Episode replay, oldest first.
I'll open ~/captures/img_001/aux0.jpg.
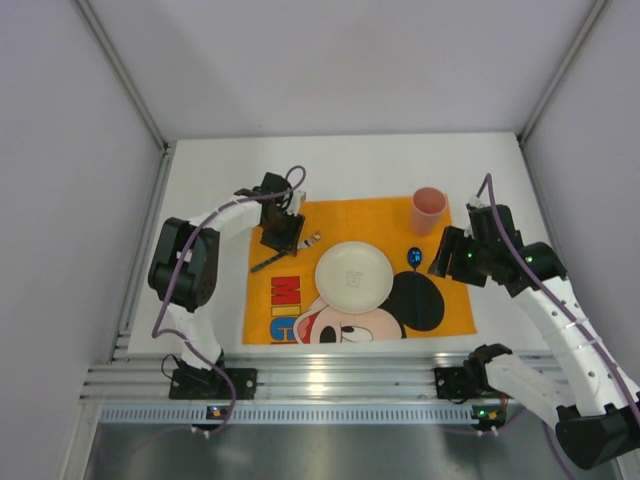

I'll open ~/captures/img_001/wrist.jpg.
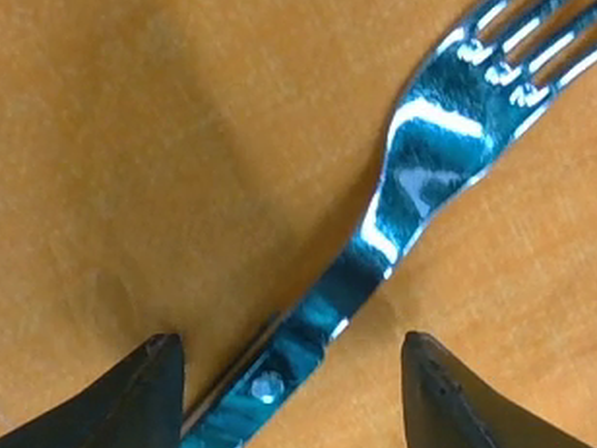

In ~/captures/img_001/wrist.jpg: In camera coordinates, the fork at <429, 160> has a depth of 5.2 inches.
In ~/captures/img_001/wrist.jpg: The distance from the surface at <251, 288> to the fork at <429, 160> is 1.6 inches.
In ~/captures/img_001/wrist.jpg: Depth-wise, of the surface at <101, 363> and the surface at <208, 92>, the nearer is the surface at <208, 92>.
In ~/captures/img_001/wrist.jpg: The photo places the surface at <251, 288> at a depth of 5.6 inches.
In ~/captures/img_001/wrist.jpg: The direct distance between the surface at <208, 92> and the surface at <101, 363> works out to 2.3 inches.
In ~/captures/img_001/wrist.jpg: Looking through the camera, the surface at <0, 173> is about 4.8 inches away.
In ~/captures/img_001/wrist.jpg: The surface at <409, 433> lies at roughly 5.7 inches from the camera.
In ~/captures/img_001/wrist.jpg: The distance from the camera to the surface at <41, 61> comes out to 4.5 inches.
